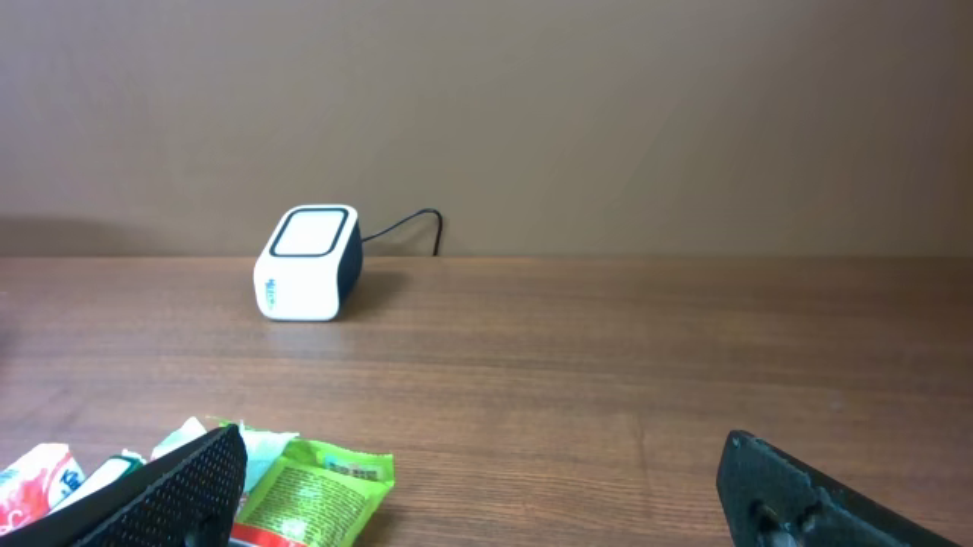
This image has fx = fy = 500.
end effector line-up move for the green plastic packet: 8.8 cm left / 14.8 cm down.
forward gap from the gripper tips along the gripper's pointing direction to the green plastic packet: 11.9 cm.
